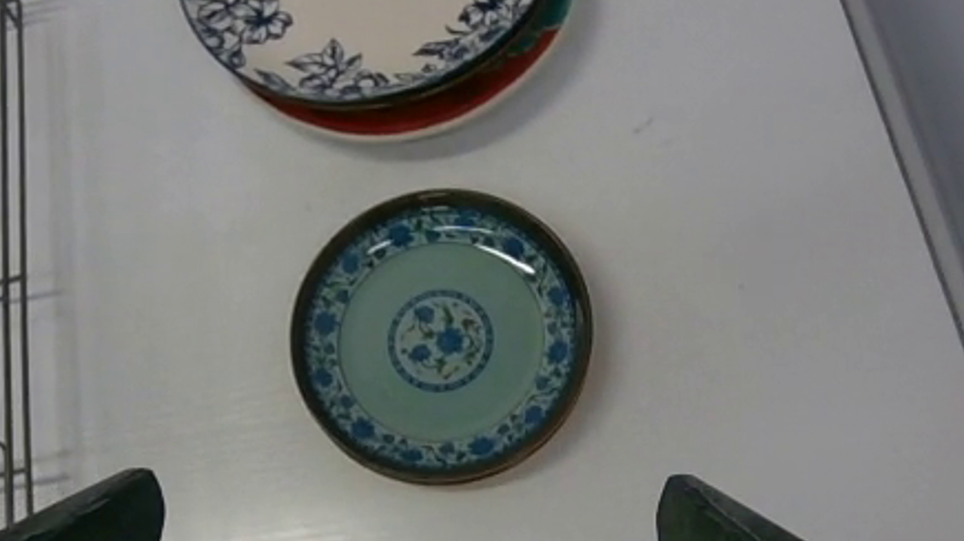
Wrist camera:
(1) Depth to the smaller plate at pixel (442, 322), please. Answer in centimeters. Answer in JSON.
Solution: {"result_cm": 44.8}
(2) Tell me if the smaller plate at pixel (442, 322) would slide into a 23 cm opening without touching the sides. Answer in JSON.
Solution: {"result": true}
